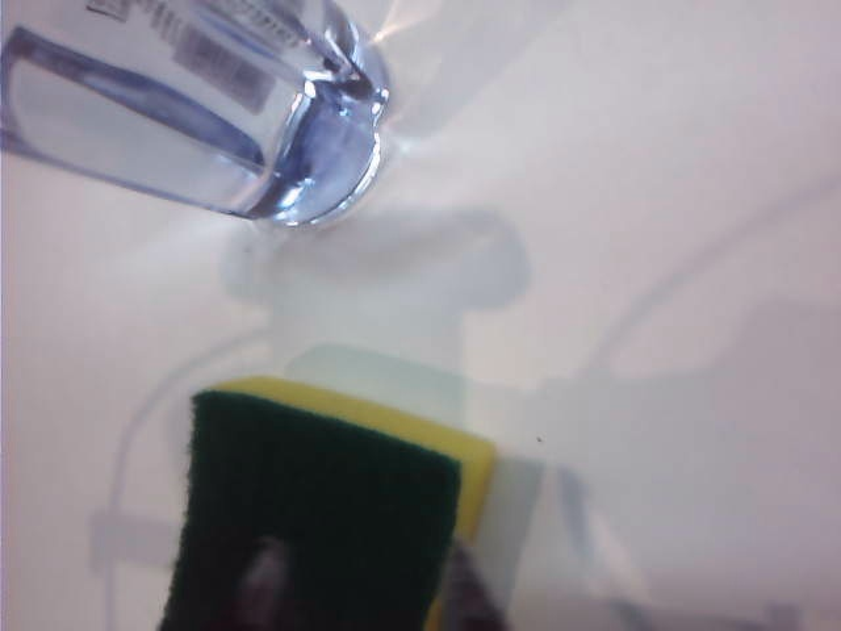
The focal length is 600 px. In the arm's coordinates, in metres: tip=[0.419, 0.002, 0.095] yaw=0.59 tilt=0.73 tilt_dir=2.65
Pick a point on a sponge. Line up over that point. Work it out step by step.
Sponge: pixel (330, 514)
Spot straight below the gripper: (446, 503)
Error right in the image ~ -0.028 m
Error up in the image ~ -0.005 m
Image right, in the arm's axes = (cos(yaw), sin(yaw)) = (cos(0.59), sin(0.59)) = (0.831, 0.556)
Image up, in the arm's axes = (-sin(yaw), cos(yaw)) = (-0.556, 0.831)
Move = error right * image right + error up * image up = -0.028 * (0.831, 0.556) + (-0.005) * (-0.556, 0.831) = (-0.020, -0.020) m
New position = tip + move = (0.419, 0.002) + (-0.020, -0.020) = (0.399, -0.018) m
Distance to move = sqrt((-0.020)**2 + (-0.020)**2) = 0.028 m
Lined up before moving (within 0.02 m)? 0.028 >= 0.02, so no
